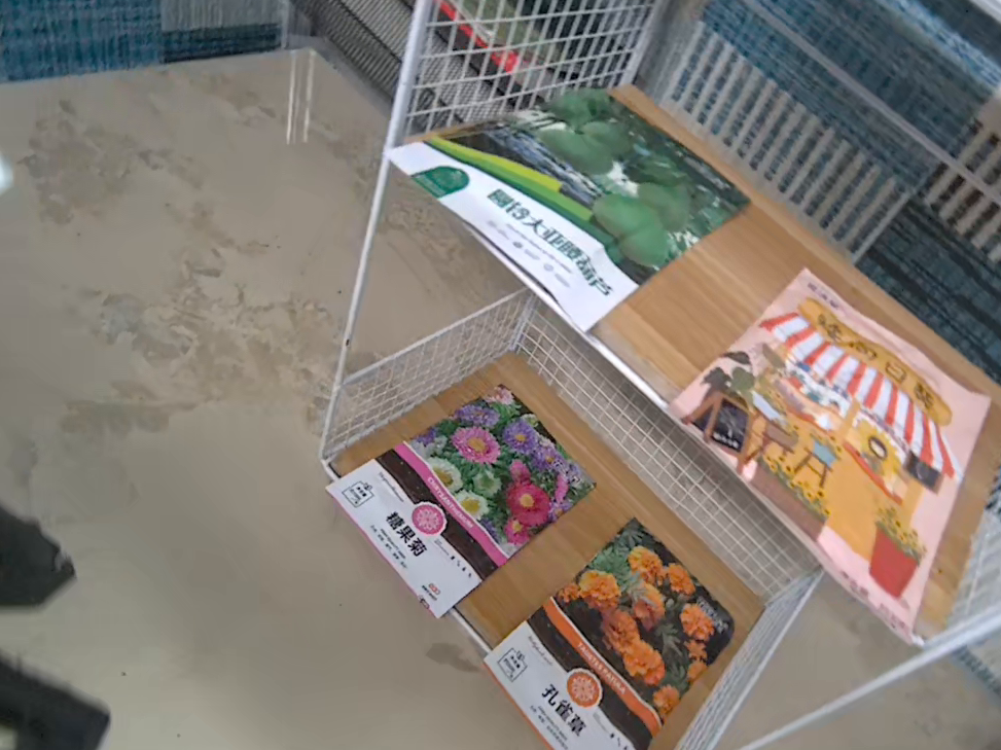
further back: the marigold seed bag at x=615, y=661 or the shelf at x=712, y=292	marigold seed bag
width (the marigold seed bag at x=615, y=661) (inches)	4.3
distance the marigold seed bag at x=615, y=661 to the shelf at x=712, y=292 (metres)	0.254
